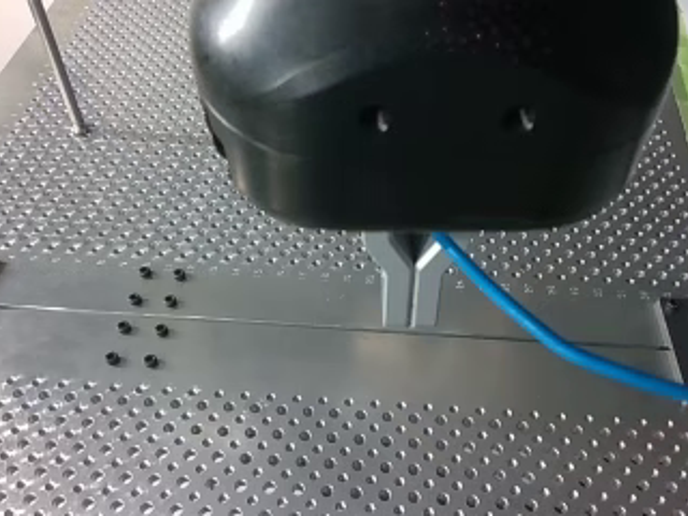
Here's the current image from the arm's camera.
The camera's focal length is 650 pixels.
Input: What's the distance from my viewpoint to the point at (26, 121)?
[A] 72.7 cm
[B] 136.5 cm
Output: [A]
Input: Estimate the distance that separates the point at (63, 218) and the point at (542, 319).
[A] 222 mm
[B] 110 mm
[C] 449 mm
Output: [C]
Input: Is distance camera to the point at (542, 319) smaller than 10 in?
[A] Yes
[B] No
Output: [B]
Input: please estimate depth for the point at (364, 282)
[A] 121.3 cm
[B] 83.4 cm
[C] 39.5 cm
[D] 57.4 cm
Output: [D]
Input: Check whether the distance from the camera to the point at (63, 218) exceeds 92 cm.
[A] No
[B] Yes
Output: [A]
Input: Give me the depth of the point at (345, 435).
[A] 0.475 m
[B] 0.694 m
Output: [A]
